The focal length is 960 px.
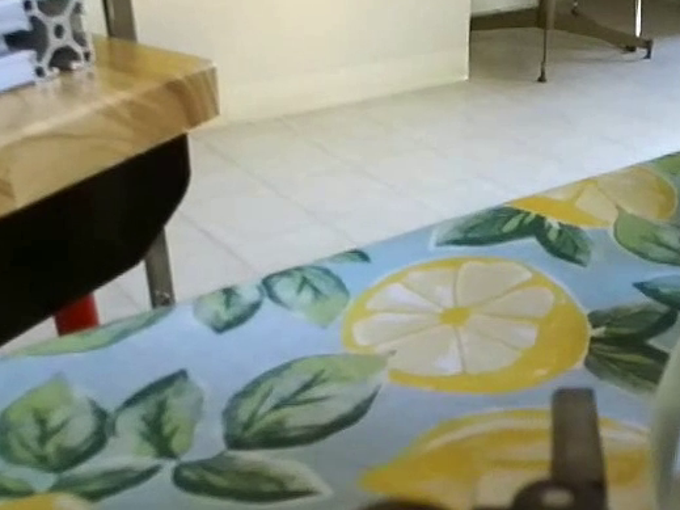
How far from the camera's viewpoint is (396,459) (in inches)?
9.15

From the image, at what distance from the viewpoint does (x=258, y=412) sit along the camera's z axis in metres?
0.252

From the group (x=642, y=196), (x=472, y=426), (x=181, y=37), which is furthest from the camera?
(x=181, y=37)

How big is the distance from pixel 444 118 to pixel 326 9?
1.373 ft

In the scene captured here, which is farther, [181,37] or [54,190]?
[181,37]

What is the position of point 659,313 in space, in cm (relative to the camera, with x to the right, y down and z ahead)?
(10.1, 1.8, 29.3)

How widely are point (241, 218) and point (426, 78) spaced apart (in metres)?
1.080

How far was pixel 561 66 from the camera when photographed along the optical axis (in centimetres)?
318.5

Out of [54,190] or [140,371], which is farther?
[54,190]

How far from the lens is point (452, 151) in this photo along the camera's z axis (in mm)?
2486

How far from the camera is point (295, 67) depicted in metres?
2.699

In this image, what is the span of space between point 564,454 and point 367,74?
2763mm

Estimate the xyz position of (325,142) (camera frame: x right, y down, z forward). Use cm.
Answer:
(-2.8, -28.3, 252.6)

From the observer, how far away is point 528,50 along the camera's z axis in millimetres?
3327

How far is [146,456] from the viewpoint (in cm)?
23.8

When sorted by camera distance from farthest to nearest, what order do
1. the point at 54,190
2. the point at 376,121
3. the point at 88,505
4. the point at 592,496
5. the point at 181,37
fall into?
the point at 376,121 > the point at 181,37 > the point at 54,190 > the point at 88,505 > the point at 592,496

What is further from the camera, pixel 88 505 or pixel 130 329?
pixel 130 329

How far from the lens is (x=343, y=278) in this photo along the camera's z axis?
1.033 feet

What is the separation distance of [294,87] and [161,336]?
8.147 ft

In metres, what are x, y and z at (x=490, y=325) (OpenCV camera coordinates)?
(0.045, 0.021, 0.288)

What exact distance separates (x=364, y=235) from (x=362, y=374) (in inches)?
70.40

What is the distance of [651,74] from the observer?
10.389 ft

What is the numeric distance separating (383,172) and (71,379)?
2.109 m
